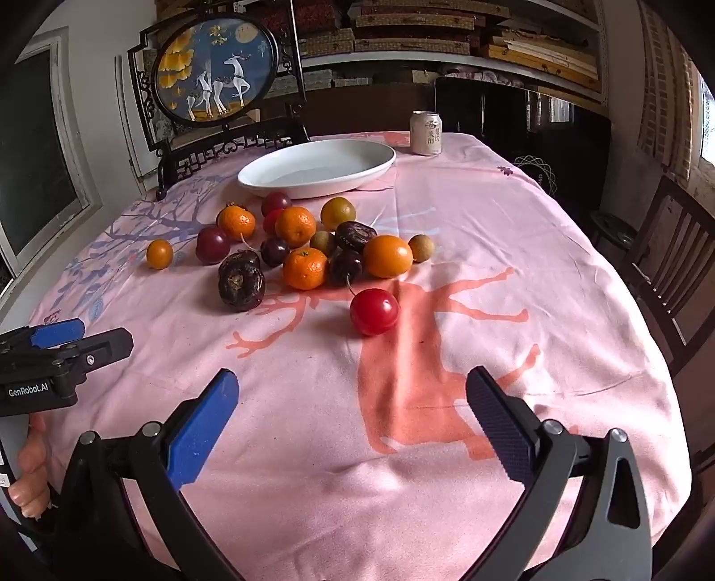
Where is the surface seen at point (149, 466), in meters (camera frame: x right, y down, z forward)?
(-0.053, 0.045, 0.045)

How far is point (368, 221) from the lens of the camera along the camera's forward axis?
0.983 feet

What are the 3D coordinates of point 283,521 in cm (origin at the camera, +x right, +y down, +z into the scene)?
(-3.5, 11.3, 9.7)

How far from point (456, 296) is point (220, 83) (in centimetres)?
66.1

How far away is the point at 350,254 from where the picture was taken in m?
0.214

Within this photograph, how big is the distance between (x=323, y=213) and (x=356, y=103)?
109.6 centimetres

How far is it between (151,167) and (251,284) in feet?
5.364

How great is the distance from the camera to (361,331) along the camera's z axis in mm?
179

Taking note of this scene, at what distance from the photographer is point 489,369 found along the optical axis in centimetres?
15.3

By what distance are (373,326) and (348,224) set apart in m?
0.112

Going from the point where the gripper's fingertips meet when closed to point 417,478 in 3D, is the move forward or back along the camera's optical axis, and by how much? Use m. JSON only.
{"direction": "back", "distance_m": 0.018}

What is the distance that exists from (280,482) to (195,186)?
58.6 centimetres

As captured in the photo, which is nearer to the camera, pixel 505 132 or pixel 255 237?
pixel 255 237

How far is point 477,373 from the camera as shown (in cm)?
9.7

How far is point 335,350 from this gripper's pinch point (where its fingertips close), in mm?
52

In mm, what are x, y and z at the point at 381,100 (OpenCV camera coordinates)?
(126, -864, 1025)

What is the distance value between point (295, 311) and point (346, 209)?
0.416ft

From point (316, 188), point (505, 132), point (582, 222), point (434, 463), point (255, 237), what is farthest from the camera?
point (505, 132)

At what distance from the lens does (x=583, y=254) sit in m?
0.218

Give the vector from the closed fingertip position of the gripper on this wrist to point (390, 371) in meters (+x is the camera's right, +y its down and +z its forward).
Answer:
(0.021, 0.012, 0.034)

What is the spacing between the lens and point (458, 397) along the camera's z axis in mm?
144

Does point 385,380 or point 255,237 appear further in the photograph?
point 255,237

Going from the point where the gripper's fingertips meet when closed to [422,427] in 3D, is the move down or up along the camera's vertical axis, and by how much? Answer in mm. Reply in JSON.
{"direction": "down", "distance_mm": 38}

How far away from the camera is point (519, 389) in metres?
0.138

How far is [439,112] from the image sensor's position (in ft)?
3.146

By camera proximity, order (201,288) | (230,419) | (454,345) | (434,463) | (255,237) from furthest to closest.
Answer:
1. (255,237)
2. (201,288)
3. (454,345)
4. (230,419)
5. (434,463)

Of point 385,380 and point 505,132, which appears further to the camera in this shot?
point 505,132
